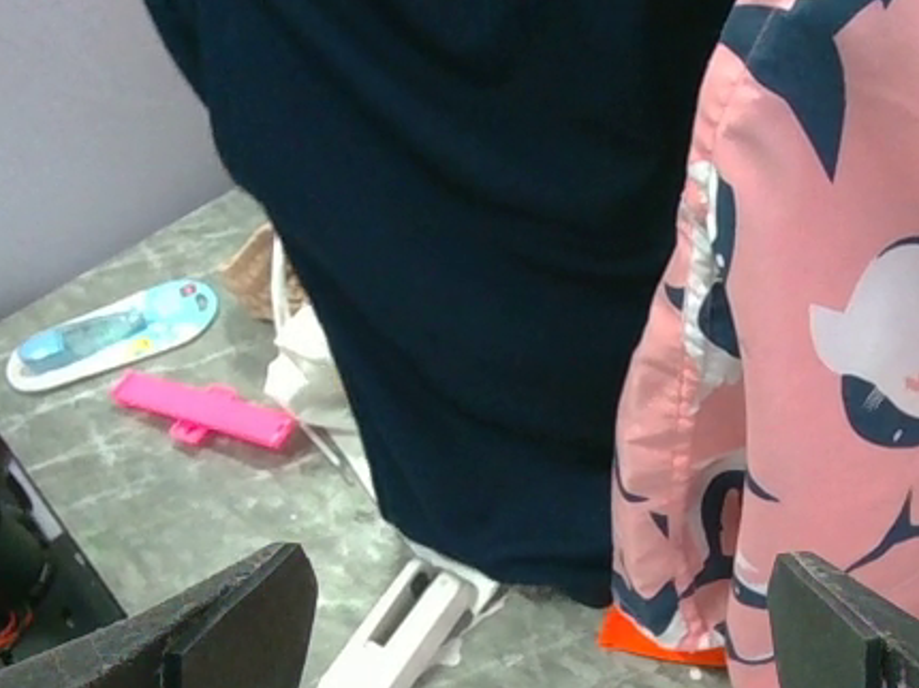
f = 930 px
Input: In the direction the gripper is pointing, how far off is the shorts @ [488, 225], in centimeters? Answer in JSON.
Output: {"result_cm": 22}
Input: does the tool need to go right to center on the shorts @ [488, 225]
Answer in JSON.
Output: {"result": false}
